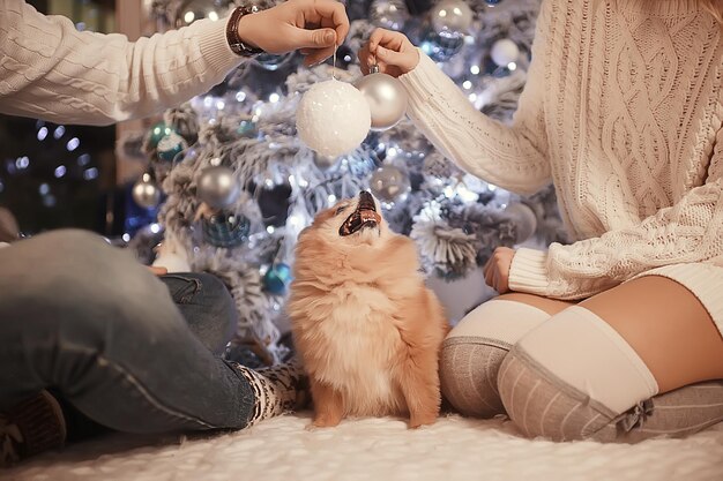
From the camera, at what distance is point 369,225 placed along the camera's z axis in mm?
1051

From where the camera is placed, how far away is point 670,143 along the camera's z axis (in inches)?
42.0

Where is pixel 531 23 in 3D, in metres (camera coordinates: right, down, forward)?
(0.38, -0.48, 1.52)

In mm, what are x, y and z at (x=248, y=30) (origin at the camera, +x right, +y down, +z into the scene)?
(-176, -328, 1064)

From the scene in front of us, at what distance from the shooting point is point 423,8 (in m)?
1.55

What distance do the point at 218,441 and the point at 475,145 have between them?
67cm

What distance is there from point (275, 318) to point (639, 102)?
0.91m

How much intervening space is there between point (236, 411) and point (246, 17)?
23.7 inches

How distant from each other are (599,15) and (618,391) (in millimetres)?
636

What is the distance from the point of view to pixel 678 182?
3.41 feet

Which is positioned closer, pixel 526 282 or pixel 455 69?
pixel 526 282

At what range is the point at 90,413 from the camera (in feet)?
2.40

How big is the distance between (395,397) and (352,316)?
15 centimetres

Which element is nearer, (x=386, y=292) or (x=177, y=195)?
(x=386, y=292)

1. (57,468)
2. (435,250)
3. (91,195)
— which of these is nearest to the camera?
(57,468)

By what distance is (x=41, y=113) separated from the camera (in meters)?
1.07

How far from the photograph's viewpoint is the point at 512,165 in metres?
1.25

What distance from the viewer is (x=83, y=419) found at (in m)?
0.93

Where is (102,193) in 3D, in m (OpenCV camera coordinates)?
(-0.82, -0.15, 2.17)

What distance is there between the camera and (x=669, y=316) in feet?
2.81

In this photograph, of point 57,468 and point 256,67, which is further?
point 256,67

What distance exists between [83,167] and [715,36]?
1851mm

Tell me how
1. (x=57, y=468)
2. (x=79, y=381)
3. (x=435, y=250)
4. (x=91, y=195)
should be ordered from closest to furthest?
(x=79, y=381)
(x=57, y=468)
(x=435, y=250)
(x=91, y=195)
